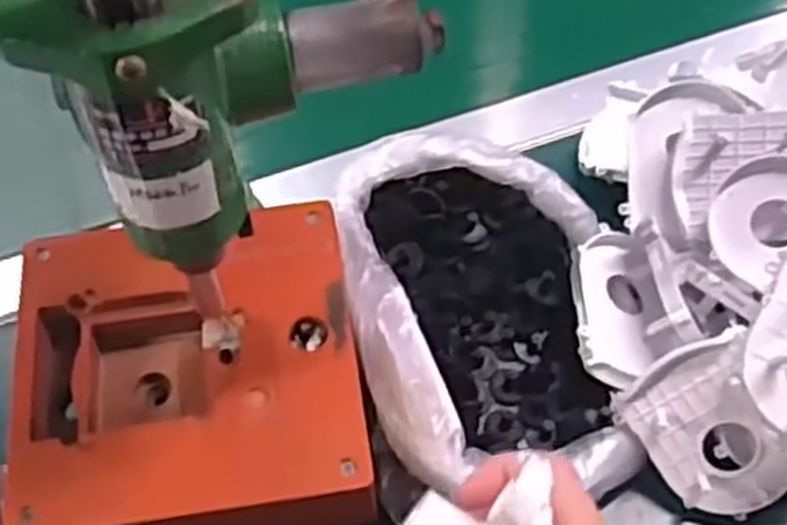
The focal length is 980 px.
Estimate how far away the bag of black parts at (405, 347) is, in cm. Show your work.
Edge pixels: (391, 140), (458, 485)
Real size: about 17.8 cm
Size in pixels = sqrt((458 - 391)^2 + (485 - 140)^2) = 351 px
Depth = focal length * real size / size in pixels = 980 * 17.8 / 351 = 49.7 cm
